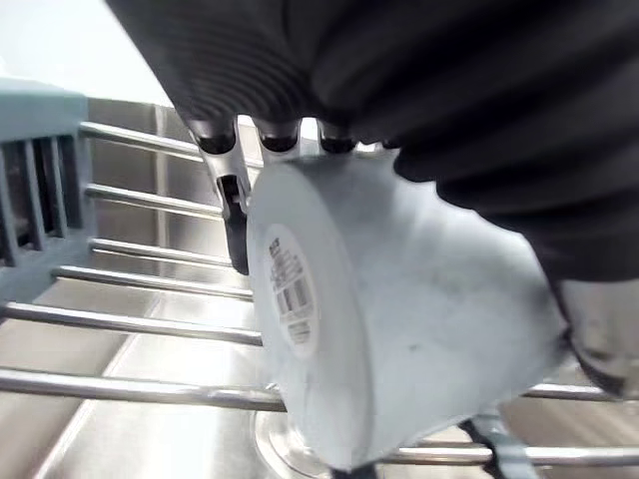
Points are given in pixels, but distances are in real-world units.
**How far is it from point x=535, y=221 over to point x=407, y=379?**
0.045 m

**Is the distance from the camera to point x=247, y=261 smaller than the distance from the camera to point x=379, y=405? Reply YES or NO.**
NO

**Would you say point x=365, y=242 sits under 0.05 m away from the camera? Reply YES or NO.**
NO

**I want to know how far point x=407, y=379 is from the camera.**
0.073 m

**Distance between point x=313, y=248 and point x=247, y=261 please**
0.067 m

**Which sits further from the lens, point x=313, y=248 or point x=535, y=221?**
point x=313, y=248

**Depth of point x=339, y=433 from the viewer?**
0.085 m

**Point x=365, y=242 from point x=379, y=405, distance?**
0.039 m

